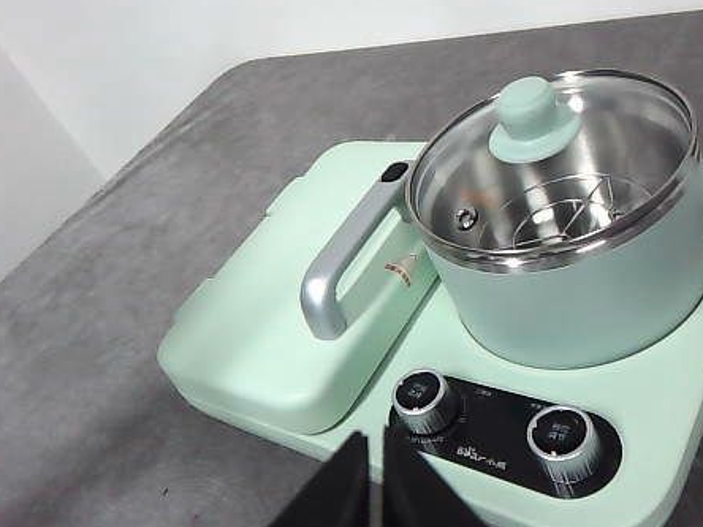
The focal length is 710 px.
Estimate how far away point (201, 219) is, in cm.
80.2
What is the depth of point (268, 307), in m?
0.490
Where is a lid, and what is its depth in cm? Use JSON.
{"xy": [554, 170], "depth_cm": 38.4}
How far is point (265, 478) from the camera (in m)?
0.499
